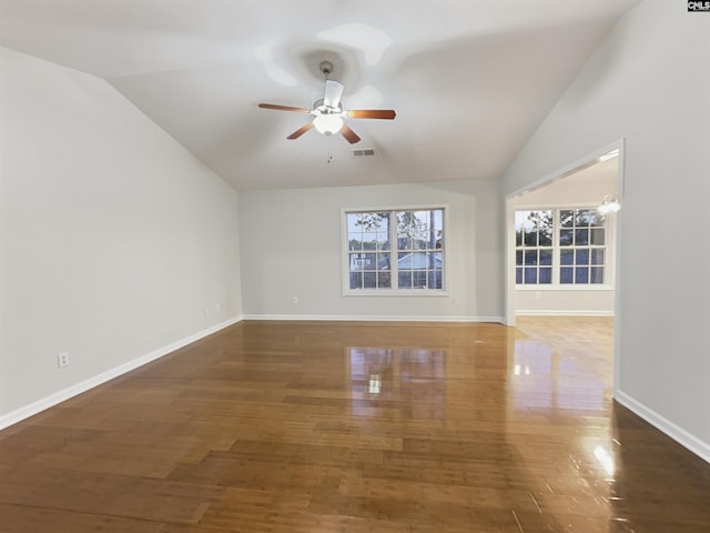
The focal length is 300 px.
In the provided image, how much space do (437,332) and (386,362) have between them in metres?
1.53

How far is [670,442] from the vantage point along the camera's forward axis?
6.55 ft

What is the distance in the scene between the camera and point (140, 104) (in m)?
3.47

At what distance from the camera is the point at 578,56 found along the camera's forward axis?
2.77 meters

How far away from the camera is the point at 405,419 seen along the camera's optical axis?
2.33 m

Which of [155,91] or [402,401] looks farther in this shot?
[155,91]

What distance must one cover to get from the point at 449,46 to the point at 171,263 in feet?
13.3

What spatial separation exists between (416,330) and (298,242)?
267cm

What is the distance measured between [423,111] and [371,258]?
9.21 feet

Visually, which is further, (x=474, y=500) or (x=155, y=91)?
(x=155, y=91)

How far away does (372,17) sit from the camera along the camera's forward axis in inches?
91.4

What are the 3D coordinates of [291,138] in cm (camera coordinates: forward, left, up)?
(321, 67, 135)

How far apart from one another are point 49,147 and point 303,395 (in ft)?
10.2

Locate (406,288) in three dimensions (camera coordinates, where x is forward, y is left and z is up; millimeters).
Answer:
(5672, -962, -404)

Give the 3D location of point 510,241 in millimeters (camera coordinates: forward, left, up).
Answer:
(4934, -2530, 405)

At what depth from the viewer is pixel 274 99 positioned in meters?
3.33

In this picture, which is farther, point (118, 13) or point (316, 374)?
point (316, 374)

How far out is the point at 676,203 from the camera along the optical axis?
202cm

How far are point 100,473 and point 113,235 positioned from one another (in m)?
2.38

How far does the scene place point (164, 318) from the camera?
13.0 ft

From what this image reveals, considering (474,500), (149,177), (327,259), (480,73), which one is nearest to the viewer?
(474,500)

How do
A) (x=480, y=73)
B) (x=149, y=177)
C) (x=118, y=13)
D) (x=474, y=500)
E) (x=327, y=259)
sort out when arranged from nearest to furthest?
(x=474, y=500), (x=118, y=13), (x=480, y=73), (x=149, y=177), (x=327, y=259)

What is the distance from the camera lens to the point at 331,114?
106 inches
